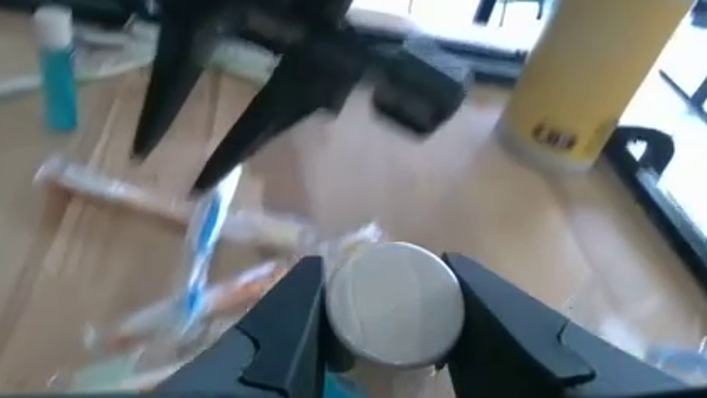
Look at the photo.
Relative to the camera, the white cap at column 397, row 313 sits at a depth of 8.5 centimeters.
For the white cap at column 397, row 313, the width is 2.2 centimeters.
